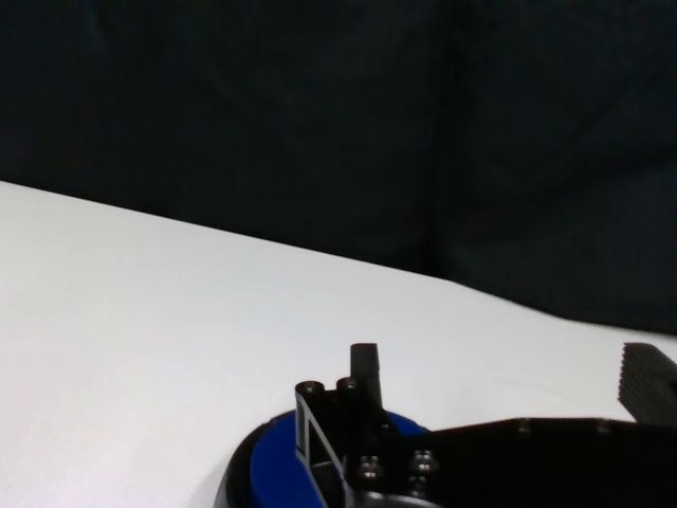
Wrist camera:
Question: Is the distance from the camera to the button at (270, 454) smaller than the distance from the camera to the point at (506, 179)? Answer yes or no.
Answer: yes

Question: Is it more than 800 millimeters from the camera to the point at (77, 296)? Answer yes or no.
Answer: no

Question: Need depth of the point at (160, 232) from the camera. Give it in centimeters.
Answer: 43.5 centimeters

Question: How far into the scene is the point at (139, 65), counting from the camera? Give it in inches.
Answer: 16.9 inches

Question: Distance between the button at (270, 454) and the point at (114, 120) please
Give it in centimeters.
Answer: 34.2 centimeters

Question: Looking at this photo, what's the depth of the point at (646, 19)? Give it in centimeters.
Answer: 32.2 centimeters

